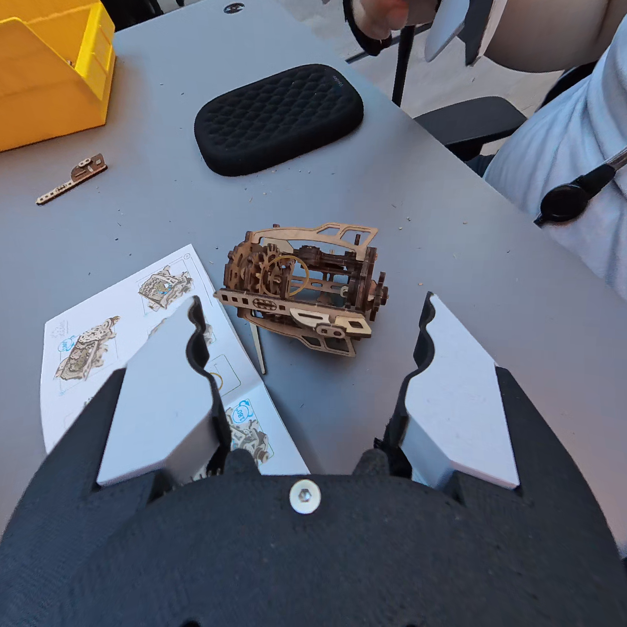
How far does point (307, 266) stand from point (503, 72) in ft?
6.705

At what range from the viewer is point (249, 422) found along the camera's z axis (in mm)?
172

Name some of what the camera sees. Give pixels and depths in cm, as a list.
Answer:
- grey tabletop (423,244): 22.0 cm
- open instruction booklet (103,338): 20.7 cm
- thin wooden stick (257,345): 19.7 cm
- yellow plastic bin (49,75): 28.4 cm

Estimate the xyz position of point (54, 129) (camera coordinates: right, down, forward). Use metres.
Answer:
(-0.326, -0.232, 0.331)

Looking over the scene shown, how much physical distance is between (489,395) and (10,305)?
14.54 inches

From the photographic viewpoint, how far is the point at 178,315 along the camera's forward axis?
0.362 ft

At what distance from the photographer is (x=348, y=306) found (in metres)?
0.136

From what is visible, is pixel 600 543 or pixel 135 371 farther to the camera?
pixel 135 371

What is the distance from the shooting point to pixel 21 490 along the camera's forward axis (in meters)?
0.177

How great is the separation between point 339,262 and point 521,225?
0.171m

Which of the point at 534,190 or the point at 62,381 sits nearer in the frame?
the point at 62,381

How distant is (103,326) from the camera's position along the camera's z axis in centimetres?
21.5

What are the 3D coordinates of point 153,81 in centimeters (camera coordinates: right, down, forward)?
(-22.5, -32.7, 37.1)

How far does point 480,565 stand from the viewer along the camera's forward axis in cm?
4.2

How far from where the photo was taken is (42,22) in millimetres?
370

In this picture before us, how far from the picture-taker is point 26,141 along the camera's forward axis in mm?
336

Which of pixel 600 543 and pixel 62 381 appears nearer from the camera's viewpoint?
pixel 600 543

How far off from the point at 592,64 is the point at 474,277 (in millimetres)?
329
